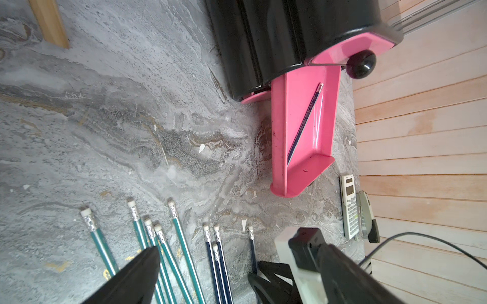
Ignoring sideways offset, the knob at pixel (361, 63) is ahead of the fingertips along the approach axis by 162 mm.
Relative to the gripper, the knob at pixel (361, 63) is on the right.
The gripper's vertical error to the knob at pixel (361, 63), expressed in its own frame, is 88 mm up.
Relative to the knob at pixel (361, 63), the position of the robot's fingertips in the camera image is lower.
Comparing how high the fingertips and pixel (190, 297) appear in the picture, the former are higher.
